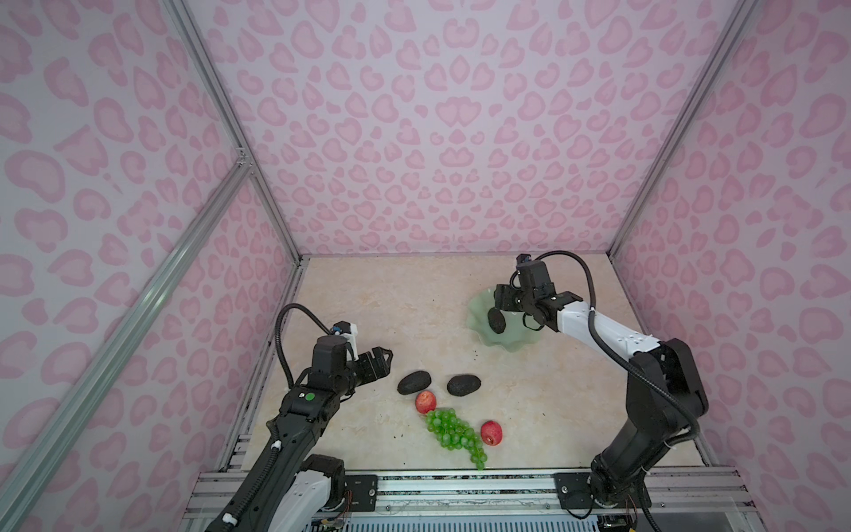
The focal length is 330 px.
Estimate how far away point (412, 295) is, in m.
1.122
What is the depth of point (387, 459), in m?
0.805
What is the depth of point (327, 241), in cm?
122.2
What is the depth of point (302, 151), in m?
0.962
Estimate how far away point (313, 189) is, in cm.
106.0
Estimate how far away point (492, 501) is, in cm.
73.8
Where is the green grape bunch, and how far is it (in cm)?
(453, 433), 79.4 cm
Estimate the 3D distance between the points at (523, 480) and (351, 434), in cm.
42.9
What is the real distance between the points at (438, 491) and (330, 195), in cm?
89.4
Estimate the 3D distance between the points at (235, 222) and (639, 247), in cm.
127.1
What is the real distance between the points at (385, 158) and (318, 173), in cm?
21.5
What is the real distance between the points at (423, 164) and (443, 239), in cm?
29.8
